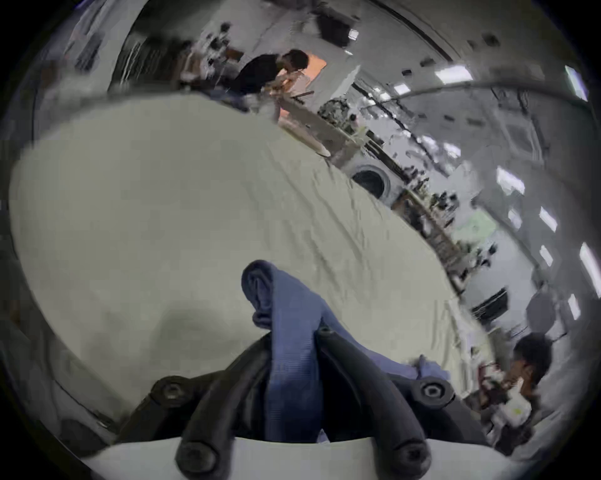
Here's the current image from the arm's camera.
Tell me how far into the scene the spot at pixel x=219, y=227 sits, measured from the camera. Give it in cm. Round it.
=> 29
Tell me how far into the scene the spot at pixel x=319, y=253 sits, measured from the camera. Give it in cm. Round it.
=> 39
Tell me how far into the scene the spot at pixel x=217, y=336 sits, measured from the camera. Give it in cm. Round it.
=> 19
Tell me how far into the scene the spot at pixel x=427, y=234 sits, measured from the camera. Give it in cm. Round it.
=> 399
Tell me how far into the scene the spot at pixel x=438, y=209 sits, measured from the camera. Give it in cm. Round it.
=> 367
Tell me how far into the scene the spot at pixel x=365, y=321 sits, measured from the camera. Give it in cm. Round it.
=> 33
